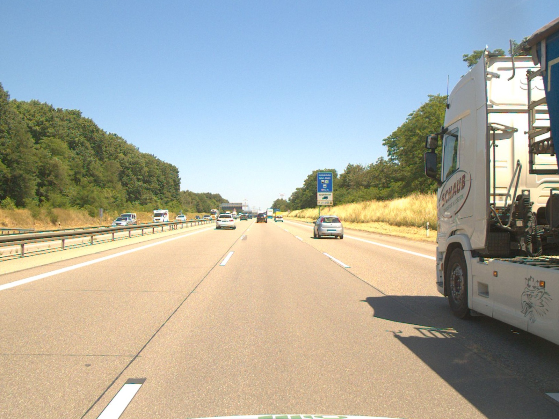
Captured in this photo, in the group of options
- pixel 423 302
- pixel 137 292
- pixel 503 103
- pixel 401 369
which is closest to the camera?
pixel 401 369

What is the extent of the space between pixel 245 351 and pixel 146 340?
1266mm

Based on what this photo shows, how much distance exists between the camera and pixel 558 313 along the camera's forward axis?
18.9ft

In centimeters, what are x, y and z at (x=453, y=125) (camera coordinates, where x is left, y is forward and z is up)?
(-261, 847, 120)

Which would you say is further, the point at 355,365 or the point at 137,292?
the point at 137,292

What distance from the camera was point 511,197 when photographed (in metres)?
6.96

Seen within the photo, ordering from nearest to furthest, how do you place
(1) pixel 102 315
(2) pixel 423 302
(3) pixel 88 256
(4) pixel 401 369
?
(4) pixel 401 369
(1) pixel 102 315
(2) pixel 423 302
(3) pixel 88 256

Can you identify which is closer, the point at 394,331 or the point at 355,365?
the point at 355,365

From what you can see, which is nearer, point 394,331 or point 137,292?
point 394,331

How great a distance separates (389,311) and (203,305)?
3.07m

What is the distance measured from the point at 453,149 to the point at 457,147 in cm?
9

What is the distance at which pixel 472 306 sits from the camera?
8.26 meters

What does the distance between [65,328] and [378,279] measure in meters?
8.16

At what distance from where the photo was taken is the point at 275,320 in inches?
326

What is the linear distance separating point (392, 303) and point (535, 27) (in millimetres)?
4900

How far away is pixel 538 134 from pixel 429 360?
288cm

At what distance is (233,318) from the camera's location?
8.32 m

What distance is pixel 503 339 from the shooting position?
7120mm

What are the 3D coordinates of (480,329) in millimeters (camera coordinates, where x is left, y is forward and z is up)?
(-2733, 7715, -1560)

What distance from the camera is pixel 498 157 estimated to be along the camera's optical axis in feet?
23.9

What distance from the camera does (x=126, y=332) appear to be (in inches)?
284

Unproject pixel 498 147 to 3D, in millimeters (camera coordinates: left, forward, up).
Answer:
(-2847, 7384, 771)

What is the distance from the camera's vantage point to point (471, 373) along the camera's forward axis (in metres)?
5.64
